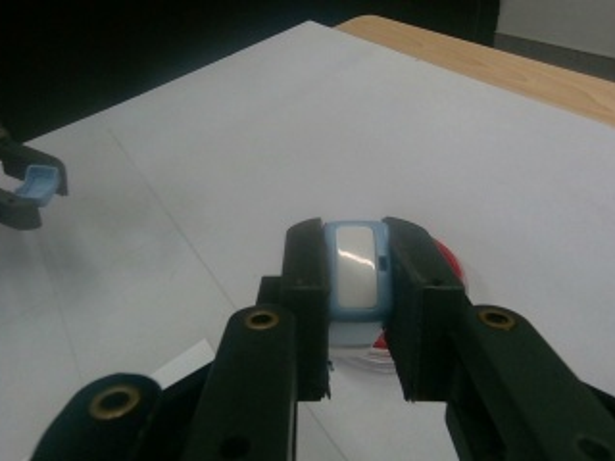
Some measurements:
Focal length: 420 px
<question>Straight-line distance, the point at 592,266 to the bench at 583,87 in mm? Answer in a sentence.</question>
<answer>The real-world distance between the point at 592,266 and the bench at 583,87 is approximately 239 mm.</answer>
<question>Distance of the point at 487,83 relative to the point at 517,123 in mm? Answer in a sentence.</question>
<answer>The 3D distance between the point at 517,123 and the point at 487,83 comes to 70 mm.</answer>
<question>From the camera, how far is the point at 448,116 in mm? Answer in a sentence.</question>
<answer>The picture puts the point at 448,116 at a depth of 351 mm.</answer>
<question>So is the bench at 583,87 further from the camera than 200 mm, would you say? Reply YES or NO.</question>
<answer>YES</answer>
<question>If I'm looking through this camera, how far away is the point at 487,83 in mm? Answer in a sentence.</question>
<answer>In camera coordinates, the point at 487,83 has a depth of 376 mm.</answer>
